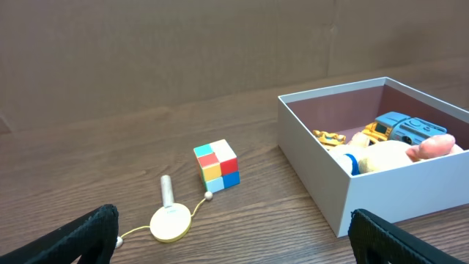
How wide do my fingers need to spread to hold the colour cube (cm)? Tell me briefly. Probably around 5.1 centimeters.
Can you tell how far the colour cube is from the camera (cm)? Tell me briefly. It's about 31.9 centimeters away.
